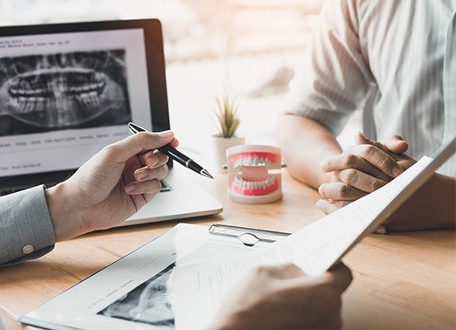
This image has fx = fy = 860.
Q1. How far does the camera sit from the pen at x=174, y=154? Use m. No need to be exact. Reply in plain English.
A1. The estimated depth of the pen at x=174, y=154 from the camera is 1.1 m.

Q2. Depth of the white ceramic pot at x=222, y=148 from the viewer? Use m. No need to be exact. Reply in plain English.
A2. The distance between the lens and the white ceramic pot at x=222, y=148 is 1.3 m.

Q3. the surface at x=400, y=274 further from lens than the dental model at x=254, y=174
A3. no

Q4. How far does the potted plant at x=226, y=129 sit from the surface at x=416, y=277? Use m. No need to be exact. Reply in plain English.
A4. The direct distance between the surface at x=416, y=277 and the potted plant at x=226, y=129 works out to 0.5 m.

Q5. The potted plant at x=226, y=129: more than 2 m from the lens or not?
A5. no

